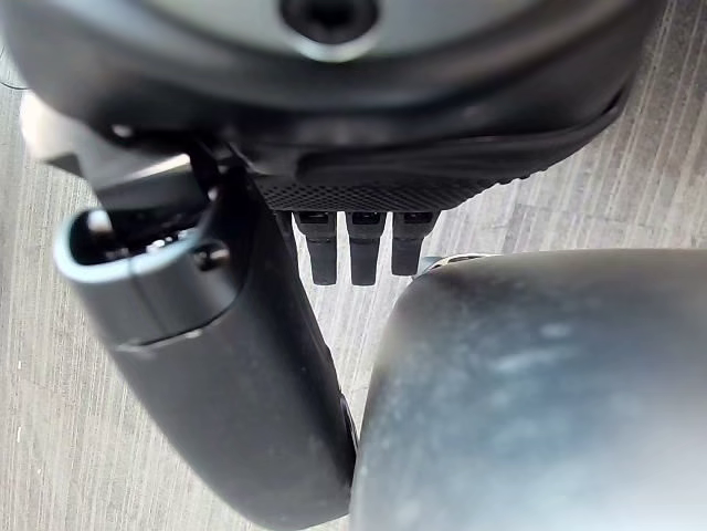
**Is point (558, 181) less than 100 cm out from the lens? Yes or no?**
yes

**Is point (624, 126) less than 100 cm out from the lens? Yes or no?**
yes

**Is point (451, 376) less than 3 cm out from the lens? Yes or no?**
no

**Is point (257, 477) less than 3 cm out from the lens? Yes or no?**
no

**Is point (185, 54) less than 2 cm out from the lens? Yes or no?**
no

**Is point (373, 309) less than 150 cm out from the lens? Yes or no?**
yes

